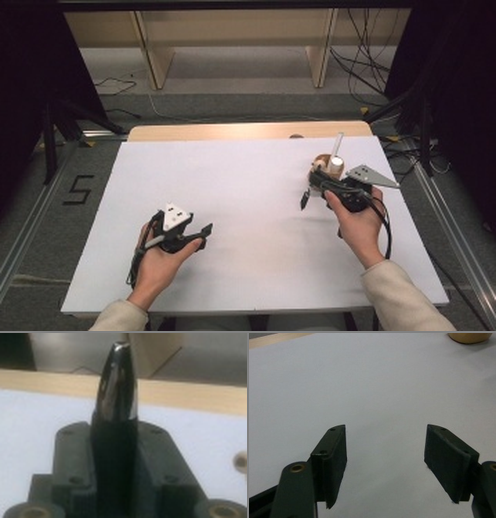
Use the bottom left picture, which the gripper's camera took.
Q: What's the camera's distance to the black pen near (111, 472)?
A: 0.093 m
Q: Where along the depth axis is pixel (15, 348), counting from the camera?
A: 1.405 m
Q: From where this photo was taken, how far away is pixel (150, 446)?
A: 0.092 m
Q: Checking: how far is pixel (80, 471) from my camera right now?
A: 0.080 m
Q: Which is further into the scene, pixel (231, 487) or pixel (13, 404)?
A: pixel (13, 404)
